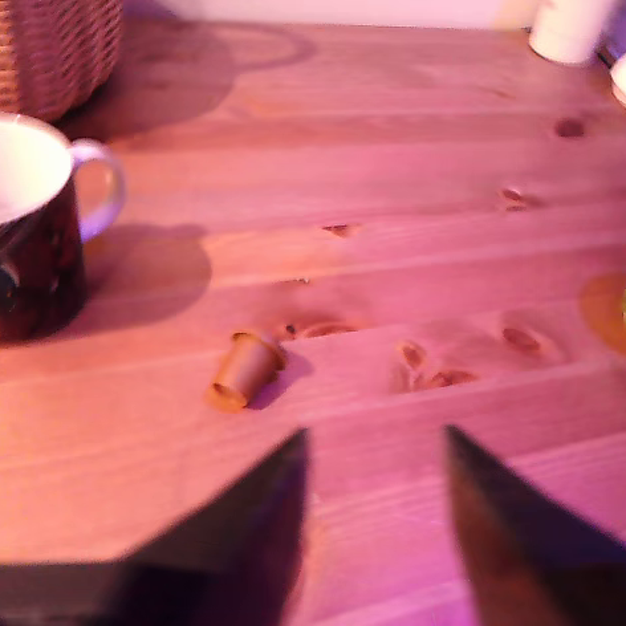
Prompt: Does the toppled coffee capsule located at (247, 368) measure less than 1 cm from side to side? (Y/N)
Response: N

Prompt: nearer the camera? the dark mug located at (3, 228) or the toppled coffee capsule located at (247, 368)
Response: the dark mug

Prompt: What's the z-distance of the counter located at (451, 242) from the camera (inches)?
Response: That's 15.4 in.

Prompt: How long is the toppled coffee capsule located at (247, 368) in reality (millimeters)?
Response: around 40 mm

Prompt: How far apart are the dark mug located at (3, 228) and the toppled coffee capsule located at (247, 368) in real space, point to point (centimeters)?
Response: Straight line: 11.5 cm.

